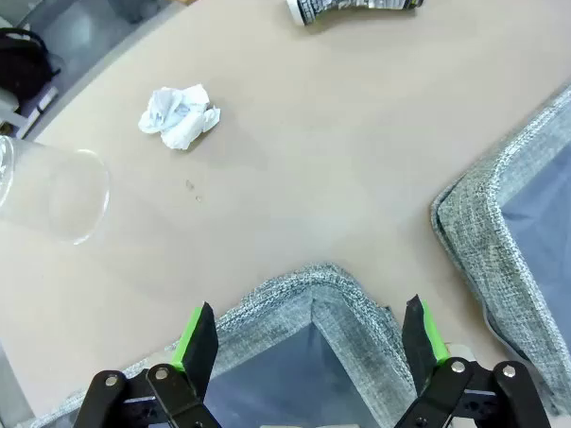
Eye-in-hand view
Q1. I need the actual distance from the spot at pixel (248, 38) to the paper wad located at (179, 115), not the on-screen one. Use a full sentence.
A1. Taking depth into account, the spot at pixel (248, 38) and the paper wad located at (179, 115) are 9.9cm apart.

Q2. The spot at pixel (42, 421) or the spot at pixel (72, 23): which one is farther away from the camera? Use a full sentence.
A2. Of the spot at pixel (42, 421) and the spot at pixel (72, 23), the camera is farther from the spot at pixel (72, 23).

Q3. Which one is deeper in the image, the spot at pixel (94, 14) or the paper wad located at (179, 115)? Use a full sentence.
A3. From the camera's viewpoint, the farther of the paper wad located at (179, 115) and the spot at pixel (94, 14) is the spot at pixel (94, 14).

